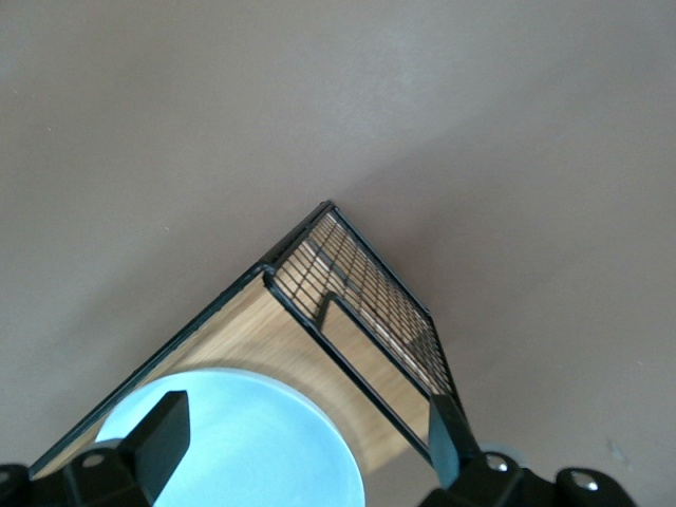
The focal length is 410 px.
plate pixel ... x=238, y=437
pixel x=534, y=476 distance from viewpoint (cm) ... 11
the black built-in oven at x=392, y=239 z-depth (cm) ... Not in frame.
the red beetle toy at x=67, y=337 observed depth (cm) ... Not found.
